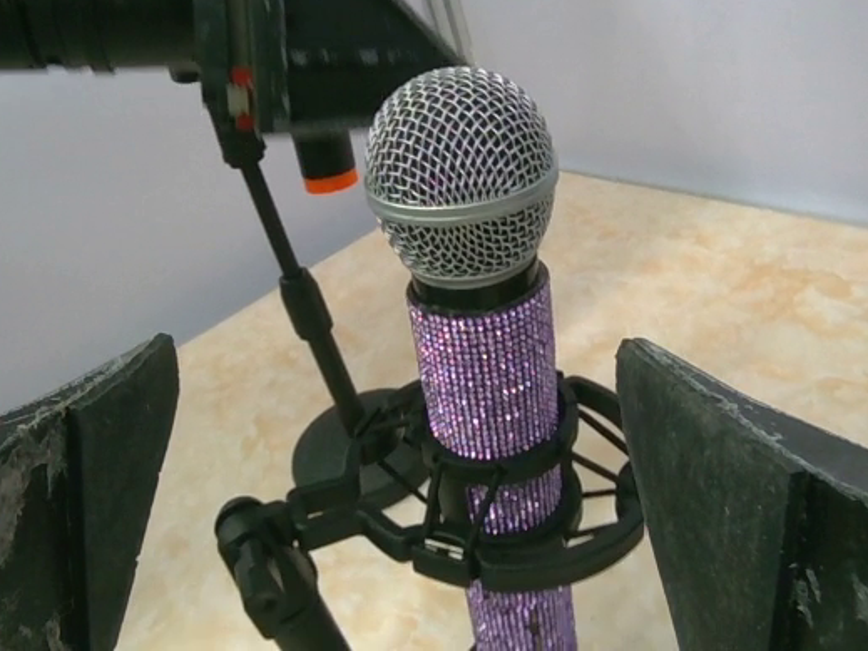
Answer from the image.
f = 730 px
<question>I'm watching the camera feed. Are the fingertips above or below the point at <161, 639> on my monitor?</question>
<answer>above</answer>
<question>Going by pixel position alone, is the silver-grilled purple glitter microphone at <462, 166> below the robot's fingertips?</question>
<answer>no</answer>
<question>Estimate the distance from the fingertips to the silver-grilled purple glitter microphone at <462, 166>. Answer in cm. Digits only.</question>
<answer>5</answer>
